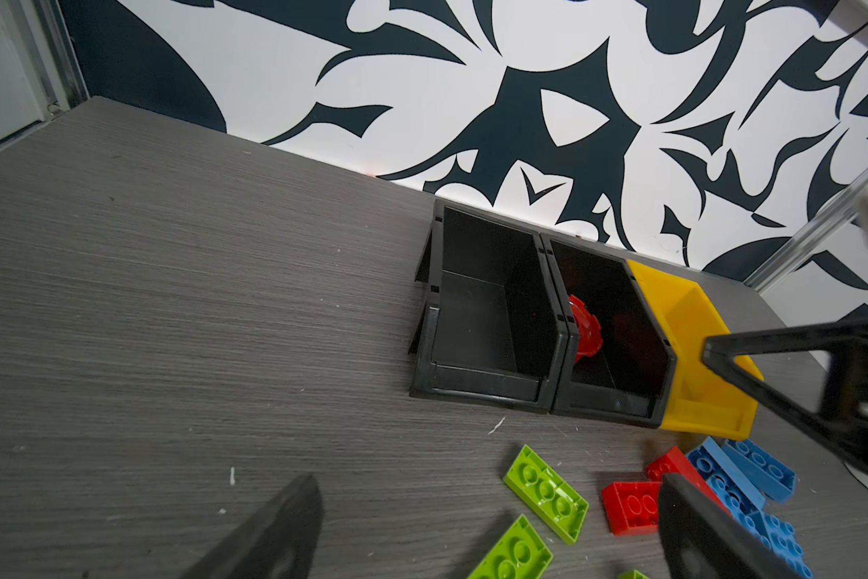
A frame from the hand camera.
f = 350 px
Someone meant to say 'the left one' of the green lego @ 532,478 and the studs-up blue brick @ 764,470, as the camera sees them, but said 'the right one' by mistake. Which did they intend, the studs-up blue brick @ 764,470 or the green lego @ 532,478?
a: the studs-up blue brick
b: the green lego
b

In an image editor, if I drag the studs-up blue brick @ 764,470 horizontally until it overlaps the gripper, which direction, left or right, do I drag?
a: right
b: left
b

Which direction, right or left, do you sweep the green lego @ 532,478 to get it closer to the gripper, as the camera sees it?
a: left
b: right
a

